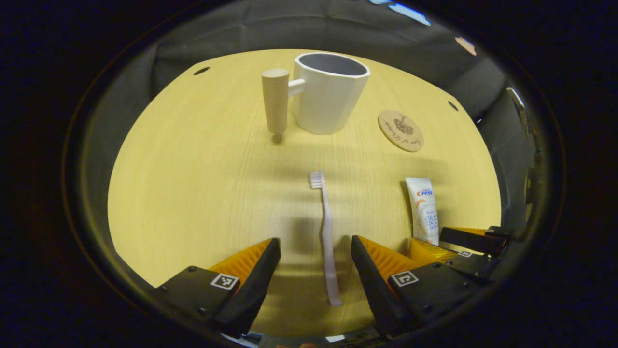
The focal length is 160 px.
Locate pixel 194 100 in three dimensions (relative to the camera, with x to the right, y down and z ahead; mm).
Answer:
(-252, -187, 223)

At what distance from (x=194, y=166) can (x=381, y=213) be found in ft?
0.870

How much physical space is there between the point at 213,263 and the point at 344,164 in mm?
223

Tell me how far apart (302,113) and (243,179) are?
0.120 metres

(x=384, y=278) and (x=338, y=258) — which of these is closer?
(x=384, y=278)

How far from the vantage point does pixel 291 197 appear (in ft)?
0.568

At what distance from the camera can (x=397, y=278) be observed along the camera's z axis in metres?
0.060

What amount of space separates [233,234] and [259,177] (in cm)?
8.4

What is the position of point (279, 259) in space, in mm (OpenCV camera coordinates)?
(-32, 103, 140)

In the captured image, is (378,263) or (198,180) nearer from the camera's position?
(378,263)

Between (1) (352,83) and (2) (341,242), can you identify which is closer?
(1) (352,83)

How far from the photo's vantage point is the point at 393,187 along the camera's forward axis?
0.191m

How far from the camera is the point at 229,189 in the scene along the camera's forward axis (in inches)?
6.59

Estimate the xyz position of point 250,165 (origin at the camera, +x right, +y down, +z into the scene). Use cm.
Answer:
(-7.4, -1.5, 18.2)

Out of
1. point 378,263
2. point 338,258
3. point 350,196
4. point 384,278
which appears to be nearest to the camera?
point 384,278

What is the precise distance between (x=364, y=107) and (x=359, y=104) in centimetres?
1.1

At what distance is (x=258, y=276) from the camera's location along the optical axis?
0.077 meters

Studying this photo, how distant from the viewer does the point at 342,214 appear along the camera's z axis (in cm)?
17.1

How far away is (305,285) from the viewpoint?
0.133 metres

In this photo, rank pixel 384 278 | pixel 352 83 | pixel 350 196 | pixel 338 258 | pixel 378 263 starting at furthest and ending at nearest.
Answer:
pixel 350 196 > pixel 338 258 > pixel 352 83 > pixel 378 263 > pixel 384 278

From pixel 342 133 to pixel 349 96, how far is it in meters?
0.078

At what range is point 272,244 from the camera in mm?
128

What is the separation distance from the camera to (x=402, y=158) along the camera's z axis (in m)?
0.213
